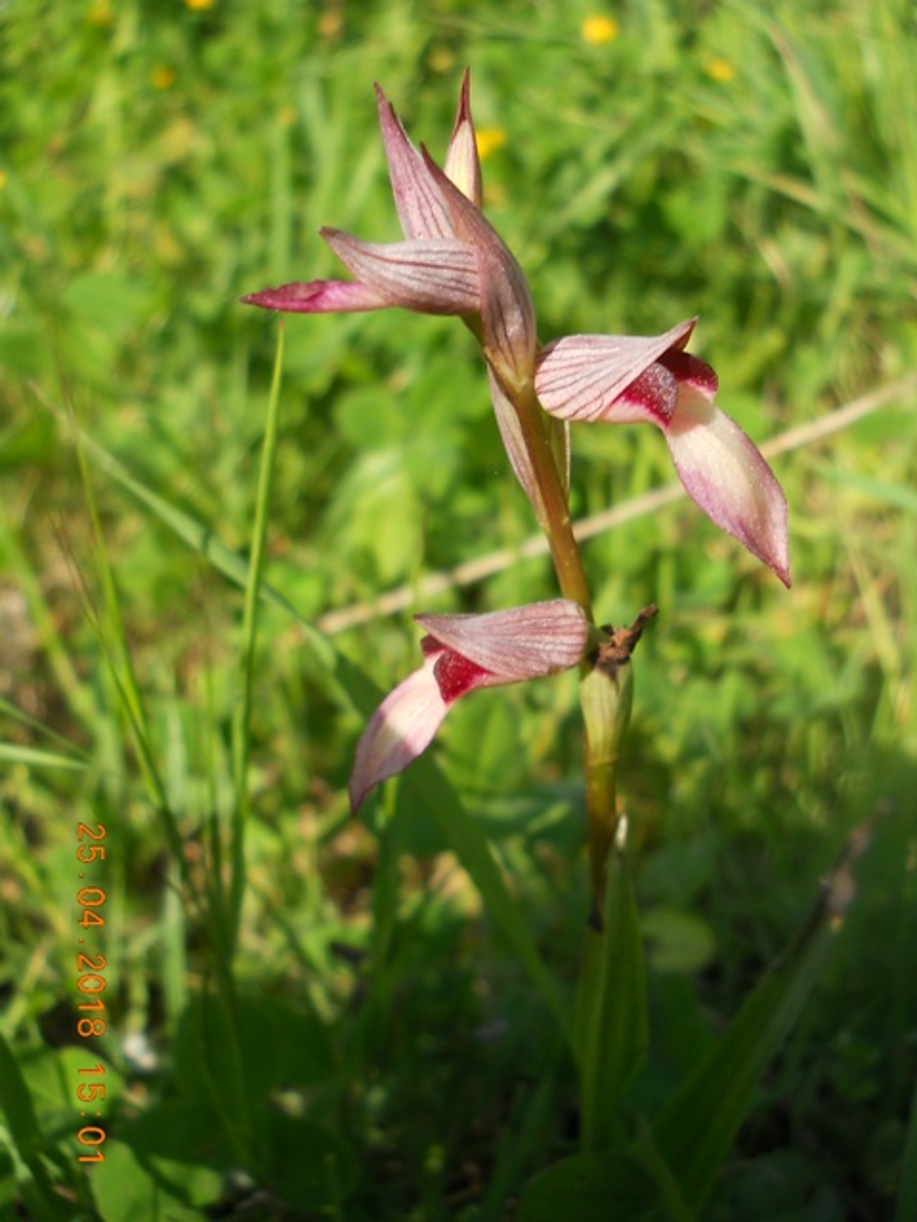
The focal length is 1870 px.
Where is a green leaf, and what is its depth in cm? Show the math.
Pixel: (749, 1045)
Opposite edges: (677, 1182), (868, 827)
Size in the image = sqrt((868 - 677)**2 + (1182 - 827)**2) = 403 px
Real size ~ 6.3 cm
Depth = focal length * real size / size in the image = 1870 * 6.3 / 403 = 29.2 cm
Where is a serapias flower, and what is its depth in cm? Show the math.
Pixel: (430, 252)
Opposite edges: (377, 88), (530, 379)
Size in the image = sqrt((530 - 377)**2 + (379 - 88)**2) = 329 px
Real size ~ 4.4 cm
Depth = focal length * real size / size in the image = 1870 * 4.4 / 329 = 25.0 cm
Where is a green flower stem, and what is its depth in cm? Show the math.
Pixel: (602, 757)
Opposite edges: (595, 925), (610, 642)
Size in the image = sqrt((610 - 595)**2 + (925 - 642)**2) = 283 px
Real size ~ 4.1 cm
Depth = focal length * real size / size in the image = 1870 * 4.1 / 283 = 27.1 cm
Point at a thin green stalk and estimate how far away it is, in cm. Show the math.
Pixel: (251, 646)
Opposite edges: (228, 949), (279, 331)
Size in the image = sqrt((279 - 228)**2 + (949 - 331)**2) = 620 px
Real size ~ 9.7 cm
Depth = focal length * real size / size in the image = 1870 * 9.7 / 620 = 29.3 cm
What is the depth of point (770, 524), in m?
0.248
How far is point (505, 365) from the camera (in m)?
0.255
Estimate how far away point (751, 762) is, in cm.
44.1
